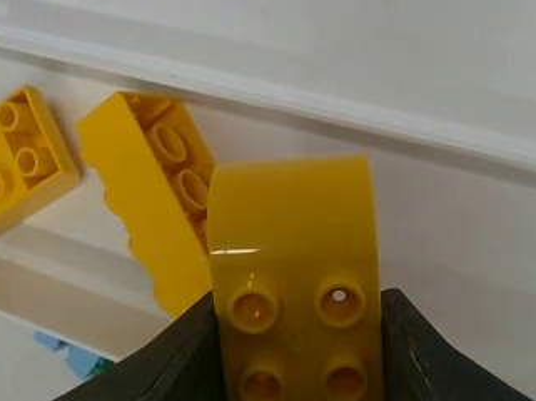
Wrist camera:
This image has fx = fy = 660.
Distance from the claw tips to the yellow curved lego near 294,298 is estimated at three centimetres.
